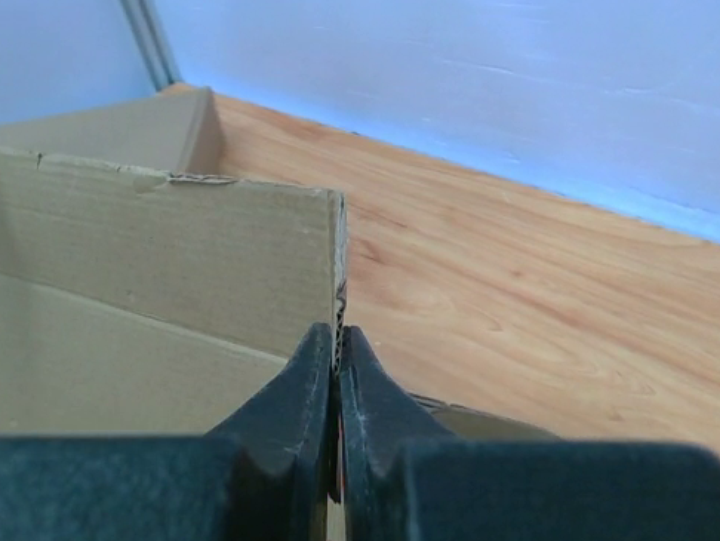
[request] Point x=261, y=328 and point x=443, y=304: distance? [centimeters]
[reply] 24.1 cm
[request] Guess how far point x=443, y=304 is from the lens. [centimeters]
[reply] 40.5 cm
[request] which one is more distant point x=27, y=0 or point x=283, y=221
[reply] Point x=27, y=0
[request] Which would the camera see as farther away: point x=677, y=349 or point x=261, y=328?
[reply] Point x=677, y=349
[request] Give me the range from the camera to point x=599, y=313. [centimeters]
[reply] 38.0 cm
